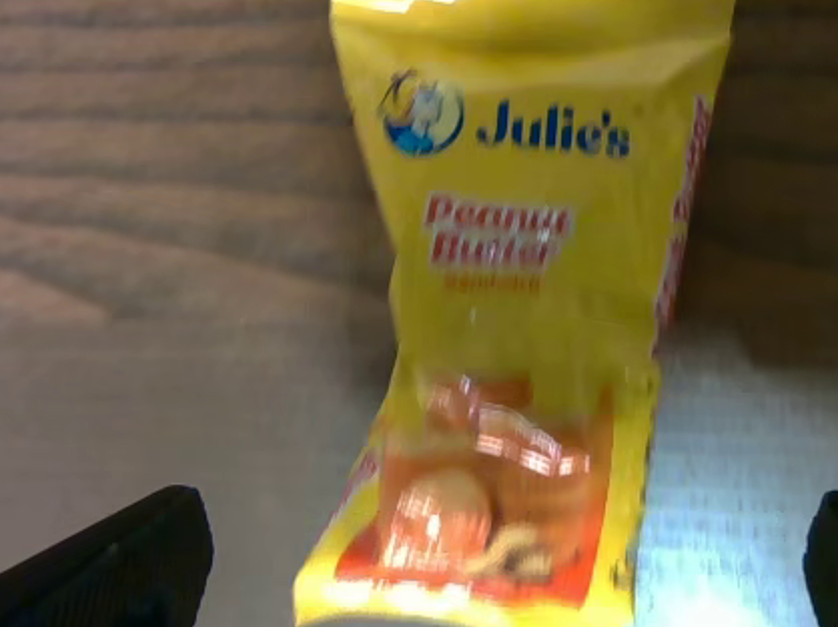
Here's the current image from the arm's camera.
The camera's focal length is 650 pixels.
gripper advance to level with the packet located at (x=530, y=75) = 33 mm
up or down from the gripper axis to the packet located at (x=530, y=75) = up
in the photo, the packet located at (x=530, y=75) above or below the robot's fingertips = above
